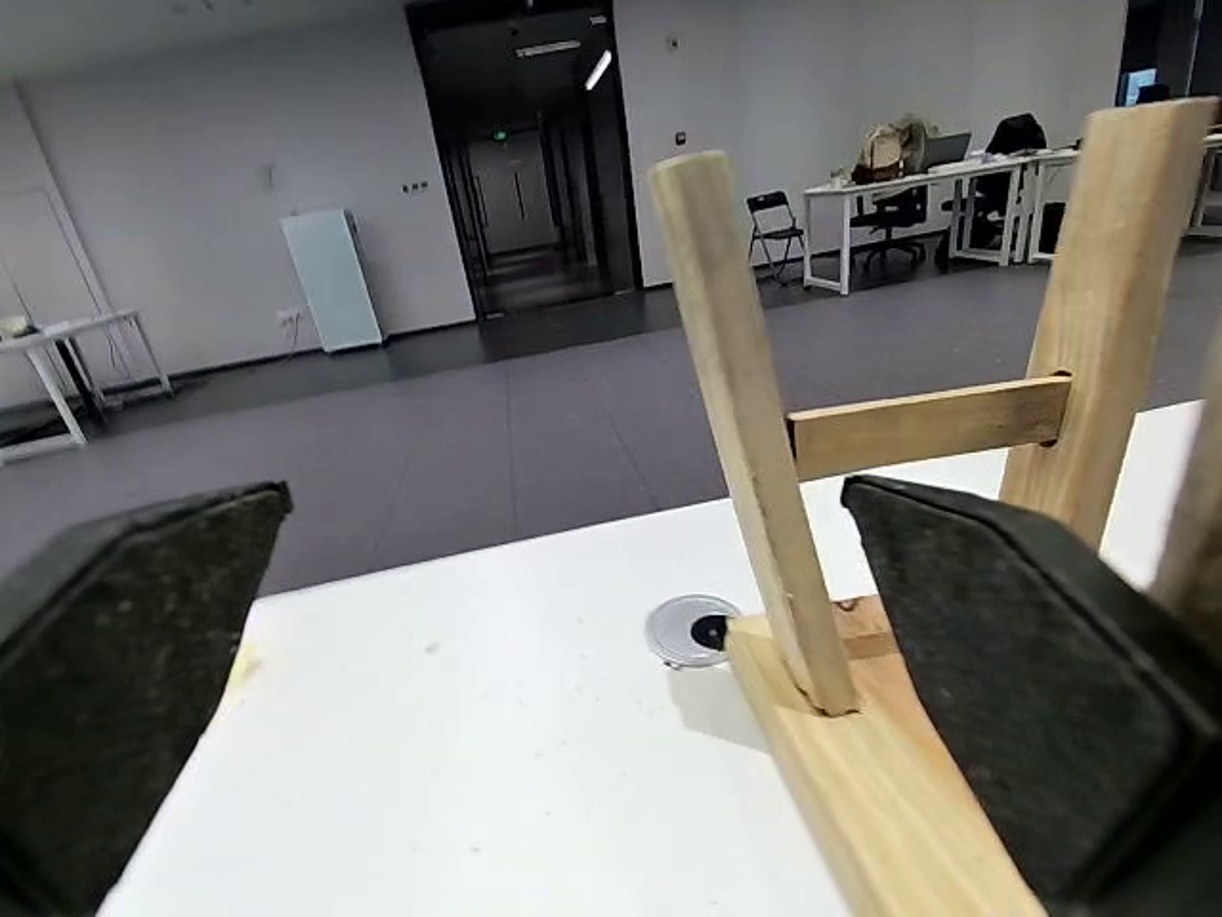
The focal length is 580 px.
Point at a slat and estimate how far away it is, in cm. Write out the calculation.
Location: (871, 434)
Endpoints: (795, 447), (1064, 403)
Span in pixels = sqrt((1064 - 795)^2 + (447 - 403)^2) = 273 px
True span ≈ 10.0 cm
Distance from the camera = focal length * true span / span in pixels = 580 * 10.0 / 273 = 21.2 cm
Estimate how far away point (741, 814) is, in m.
0.24
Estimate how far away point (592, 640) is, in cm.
36.2
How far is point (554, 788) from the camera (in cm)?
27.4
